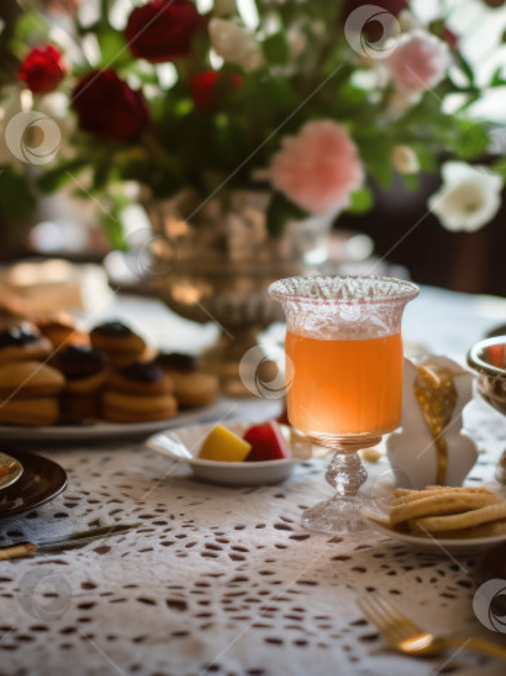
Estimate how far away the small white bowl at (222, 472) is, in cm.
120.7
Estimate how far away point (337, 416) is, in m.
1.110
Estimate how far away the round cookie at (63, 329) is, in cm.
148.1
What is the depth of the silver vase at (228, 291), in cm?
161.3
